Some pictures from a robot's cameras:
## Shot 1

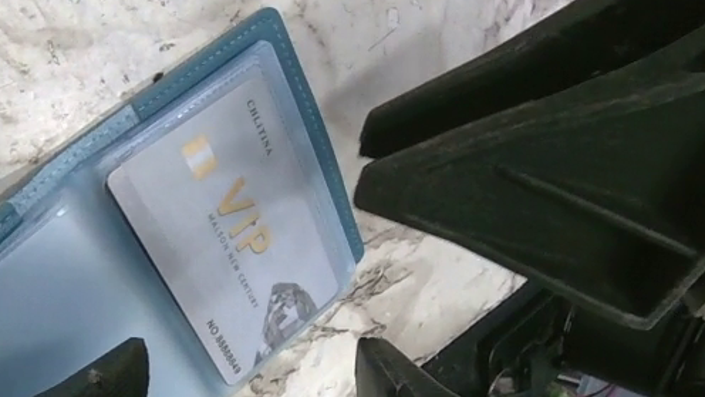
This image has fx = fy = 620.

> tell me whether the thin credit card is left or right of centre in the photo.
left
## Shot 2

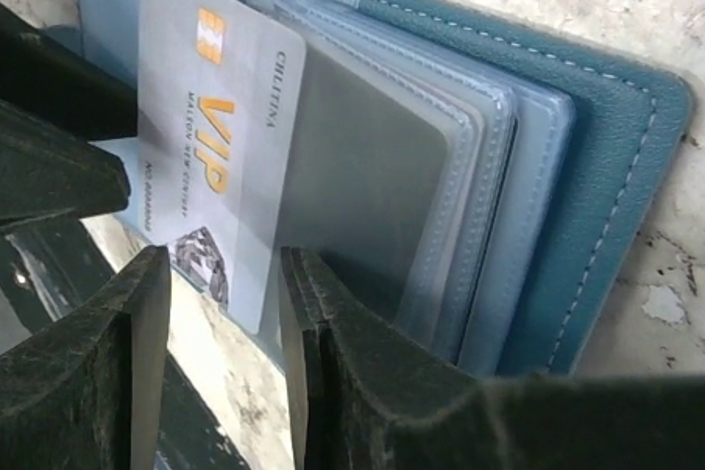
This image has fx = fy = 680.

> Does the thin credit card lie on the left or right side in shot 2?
left
